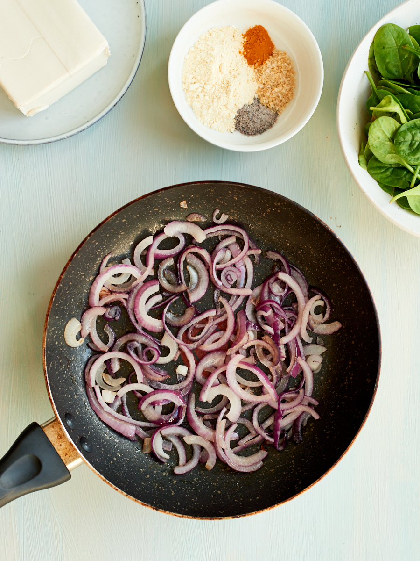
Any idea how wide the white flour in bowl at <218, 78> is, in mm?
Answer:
Around 55 millimeters across.
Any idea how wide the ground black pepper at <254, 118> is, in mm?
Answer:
Around 33 millimeters across.
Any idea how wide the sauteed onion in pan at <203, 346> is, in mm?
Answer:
Around 211 millimeters across.
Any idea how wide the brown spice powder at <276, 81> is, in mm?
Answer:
Around 29 millimeters across.
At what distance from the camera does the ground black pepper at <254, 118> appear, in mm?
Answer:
Close to 366 millimeters.
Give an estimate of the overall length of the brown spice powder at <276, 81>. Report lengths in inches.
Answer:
Maybe 1.9 inches.
